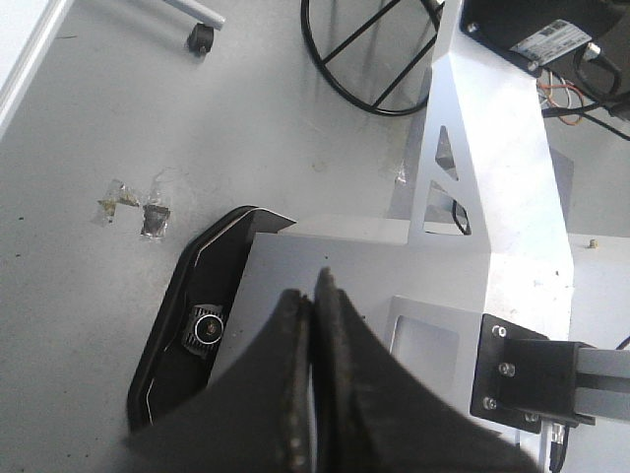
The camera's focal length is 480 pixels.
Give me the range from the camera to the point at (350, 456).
Its depth is about 6.5 cm.
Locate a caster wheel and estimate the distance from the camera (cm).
(202, 40), 110.9 cm
